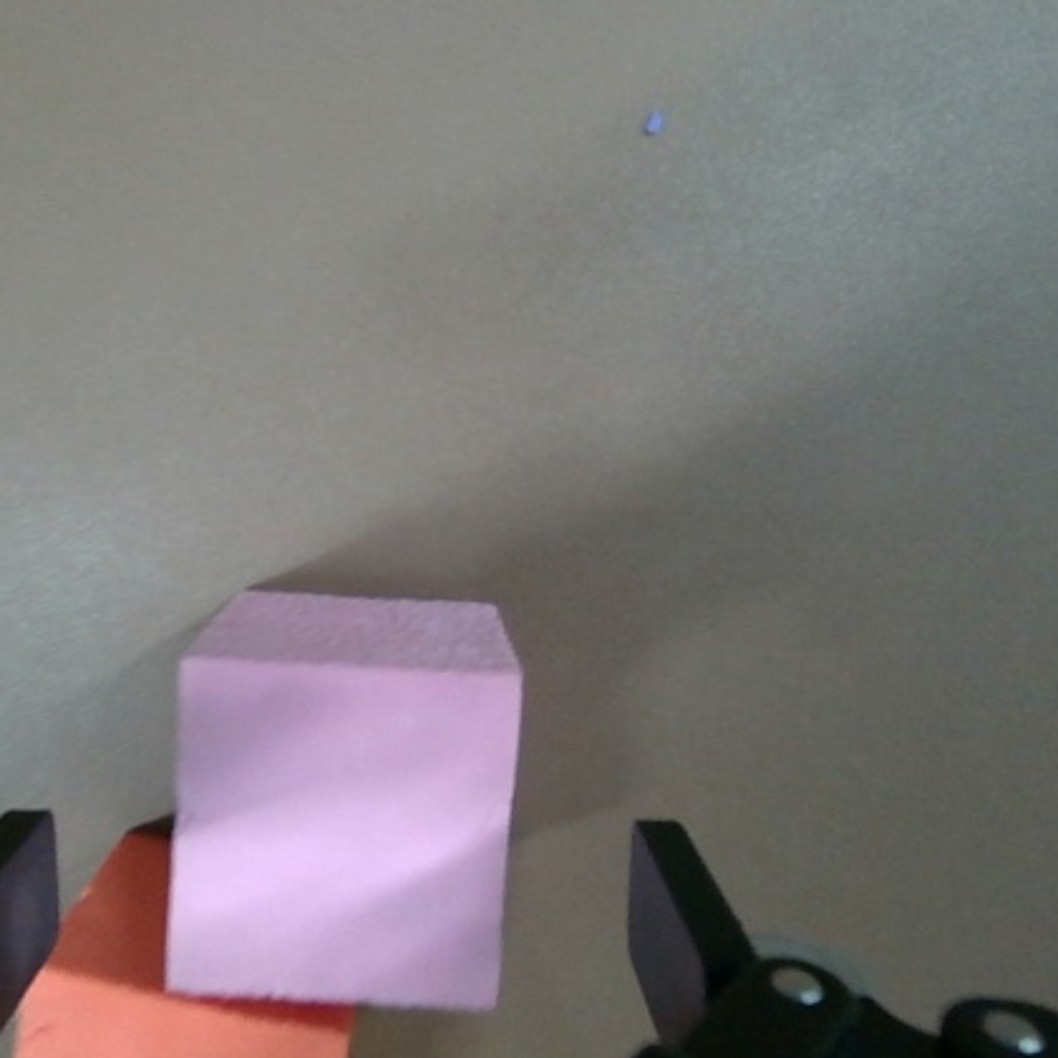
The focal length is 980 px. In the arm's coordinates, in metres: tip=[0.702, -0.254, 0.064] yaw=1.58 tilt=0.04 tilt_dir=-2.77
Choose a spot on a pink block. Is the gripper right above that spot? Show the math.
Pink block: pixel (351, 729)
Where the gripper would land: (347, 854)
Error right in the image ≈ 0.001 m
Error up in the image ≈ 0.022 m
Image right, in the arm's axes = (cos(yaw), sin(yaw)) = (cos(1.58), sin(1.58)) = (-0.009, 1.000)
Image up, in the arm's axes = (-sin(yaw), cos(yaw)) = (-1.000, -0.009)
Move = error right × image right + error up × image up = 0.001 × (-0.009, 1.000) + 0.022 × (-1.000, -0.009) = (-0.022, 0.001) m
Target = tip + move = (0.702, -0.254) + (-0.022, 0.001) = (0.680, -0.253) m
Distance to move = √((-0.022)² + 0.001²) = 0.022 m
Lined up (within 0.02 m)? 0.022 ≥ 0.02, so no
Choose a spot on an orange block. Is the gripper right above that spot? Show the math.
Orange block: pixel (104, 1031)
Where the gripper would land: (347, 854)
Error right in the image ≈ -0.045 m
Error up in the image ≈ -0.034 m
Image right, in the arm's axes = (cos(yaw), sin(yaw)) = (cos(1.58), sin(1.58)) = (-0.009, 1.000)
Image up, in the arm's axes = (-sin(yaw), cos(yaw)) = (-1.000, -0.009)
Move = error right × image right + error up × image up = -0.045 × (-0.009, 1.000) + (-0.034) × (-1.000, -0.009) = (0.034, -0.045) m
Target = tip + move = (0.702, -0.254) + (0.034, -0.045) = (0.736, -0.299) m
Distance to move = √(0.034² + (-0.045)²) = 0.056 m
Lined up (within 0.02 m)? 0.056 ≥ 0.02, so no
